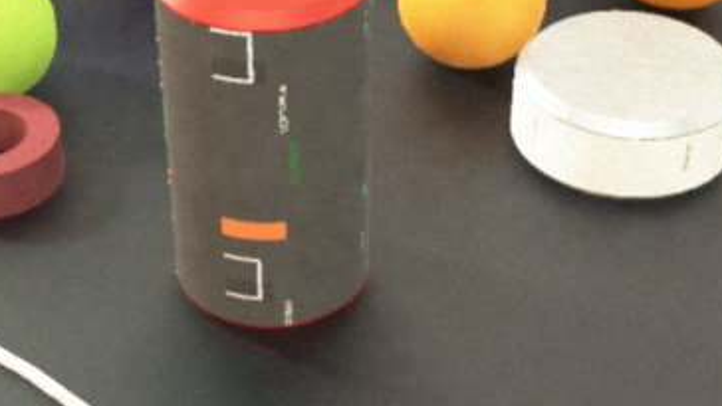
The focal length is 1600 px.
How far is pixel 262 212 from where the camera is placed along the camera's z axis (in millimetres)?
498

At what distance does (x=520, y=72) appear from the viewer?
0.600m

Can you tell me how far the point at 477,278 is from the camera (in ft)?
1.818

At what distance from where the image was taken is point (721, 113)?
0.578 metres

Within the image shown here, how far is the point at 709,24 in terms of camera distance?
0.690 m

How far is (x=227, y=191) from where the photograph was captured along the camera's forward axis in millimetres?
495

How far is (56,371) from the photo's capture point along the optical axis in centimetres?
51.5

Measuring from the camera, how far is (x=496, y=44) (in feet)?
2.081
